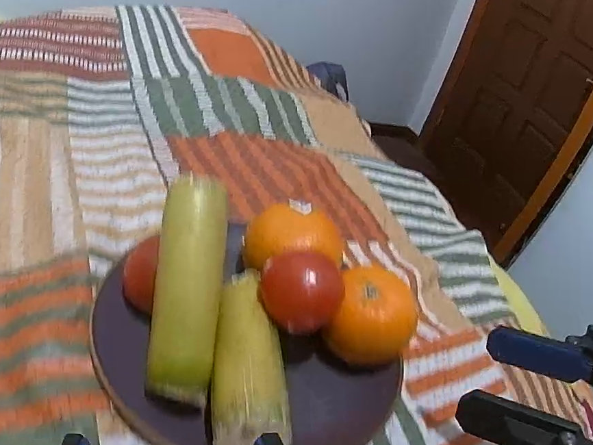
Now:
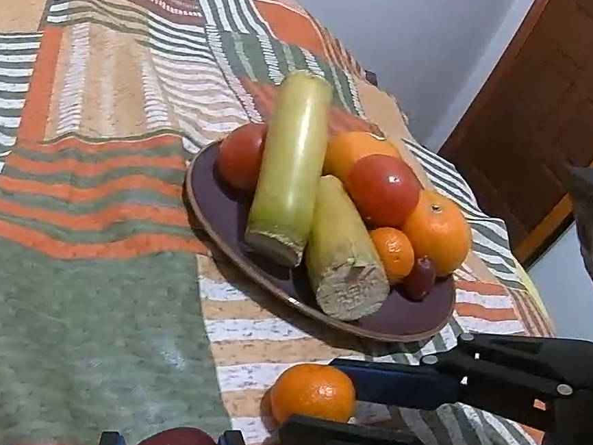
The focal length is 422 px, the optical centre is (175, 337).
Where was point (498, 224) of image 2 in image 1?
[474, 240]
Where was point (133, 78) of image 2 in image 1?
[42, 185]
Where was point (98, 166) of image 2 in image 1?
[8, 312]
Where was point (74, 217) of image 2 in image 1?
out of view
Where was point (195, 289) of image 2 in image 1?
out of view
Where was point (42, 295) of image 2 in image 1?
out of view
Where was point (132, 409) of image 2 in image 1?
out of view
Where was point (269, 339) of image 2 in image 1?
out of view
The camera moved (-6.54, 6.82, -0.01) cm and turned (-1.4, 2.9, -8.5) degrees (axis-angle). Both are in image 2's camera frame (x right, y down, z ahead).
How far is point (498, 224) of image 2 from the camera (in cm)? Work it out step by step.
Match in image 1: (474, 240)
Lens distortion: too large to triangulate
Depth: about 38.2 cm
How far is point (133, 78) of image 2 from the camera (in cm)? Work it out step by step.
Match in image 1: (42, 185)
Lens distortion: too large to triangulate
Depth: about 29.6 cm
